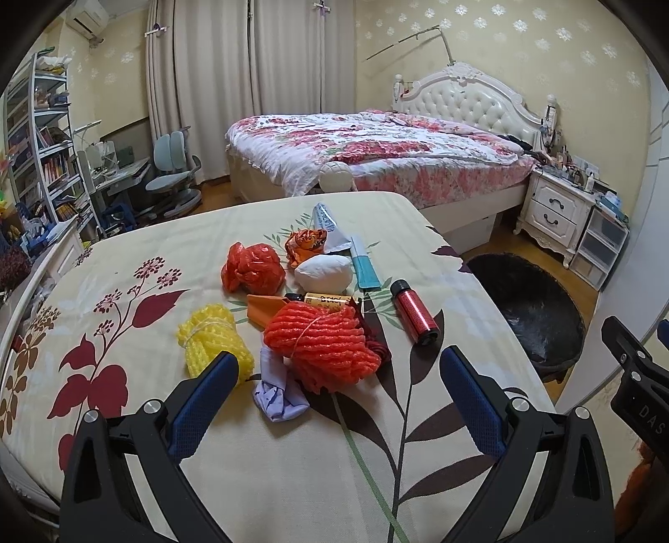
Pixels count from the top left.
Question: How far back from the lens is the lilac crumpled scrap located at (x=278, y=395)?
Answer: 0.164 m.

Question: How far back from the lens is the orange wrapper located at (x=305, y=246)?
Answer: 0.282 m.

Question: How far back from the lens is the worktop located at (x=157, y=376)?
Answer: 0.184 m.

Question: How far back from the lens is the red bottle located at (x=414, y=311)?
Answer: 0.221 m.

Question: How far back from the lens is the red plastic bag located at (x=251, y=267)?
Answer: 0.246 m.

Question: How far back from the lens is the surface at (x=217, y=89)?
Answer: 1.925 m.

Question: Check whether the surface at (x=285, y=325) lies at a greater depth than the teal tube located at (x=363, y=267). Reply YES or NO.
Answer: NO.

Question: what depth is the surface at (x=417, y=85) at
Answer: 2.113 m.

